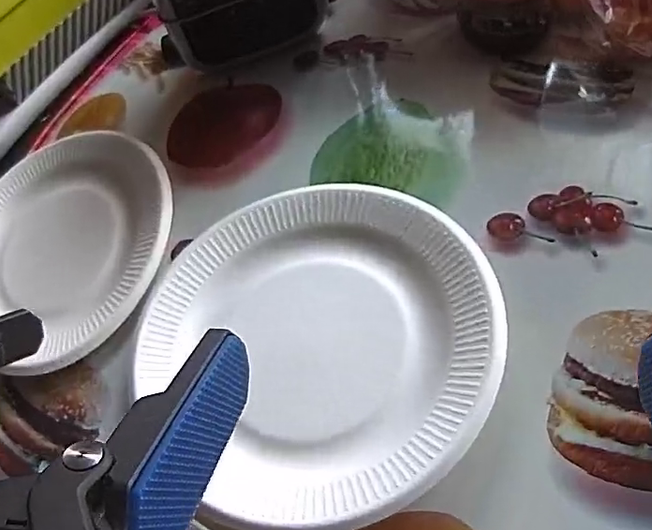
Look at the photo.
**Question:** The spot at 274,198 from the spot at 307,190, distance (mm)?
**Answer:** 19 millimeters

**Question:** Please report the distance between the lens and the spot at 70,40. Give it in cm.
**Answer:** 51 centimeters

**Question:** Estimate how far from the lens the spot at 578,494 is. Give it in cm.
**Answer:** 20 centimeters

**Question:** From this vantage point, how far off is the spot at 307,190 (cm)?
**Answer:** 31 centimeters

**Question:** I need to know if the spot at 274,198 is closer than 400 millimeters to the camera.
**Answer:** yep

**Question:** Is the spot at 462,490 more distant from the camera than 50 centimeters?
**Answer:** nope

